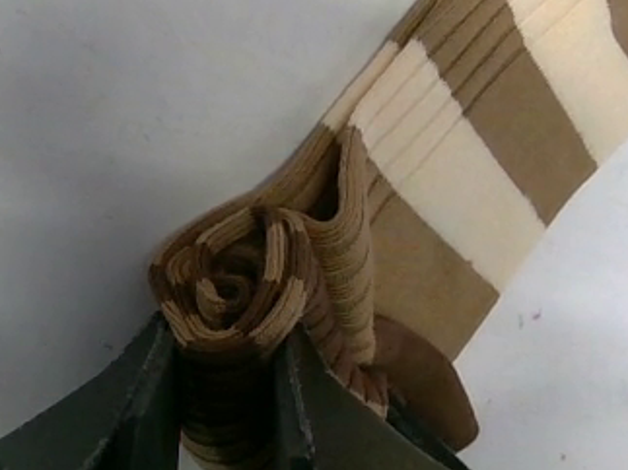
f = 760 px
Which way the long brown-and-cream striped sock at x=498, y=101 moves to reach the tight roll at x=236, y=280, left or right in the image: left.
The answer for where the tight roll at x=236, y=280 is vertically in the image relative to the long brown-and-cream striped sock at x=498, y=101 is down.
